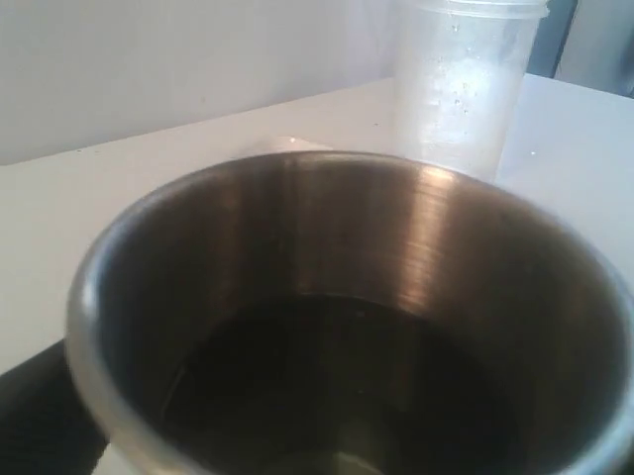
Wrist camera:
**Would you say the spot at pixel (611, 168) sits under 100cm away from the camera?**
Yes

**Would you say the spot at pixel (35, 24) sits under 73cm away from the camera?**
Yes

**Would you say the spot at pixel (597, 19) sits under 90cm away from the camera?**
No

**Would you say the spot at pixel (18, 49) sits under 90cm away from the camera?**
Yes

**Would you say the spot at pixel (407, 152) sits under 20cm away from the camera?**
No

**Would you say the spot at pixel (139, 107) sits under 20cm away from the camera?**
No

